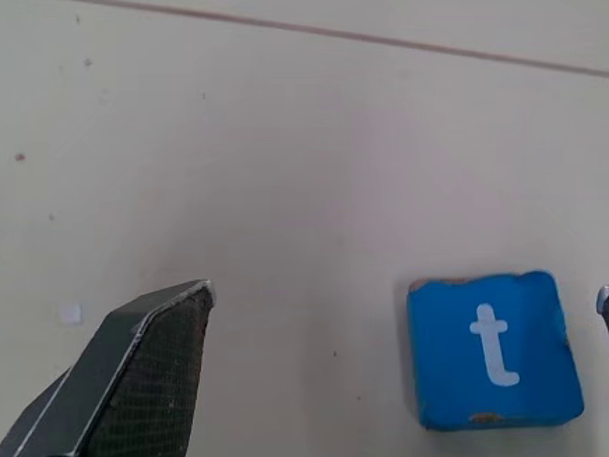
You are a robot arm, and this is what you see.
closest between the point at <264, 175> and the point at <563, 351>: point at <563, 351>
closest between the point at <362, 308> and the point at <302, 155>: point at <362, 308>
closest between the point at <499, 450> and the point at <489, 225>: point at <499, 450>
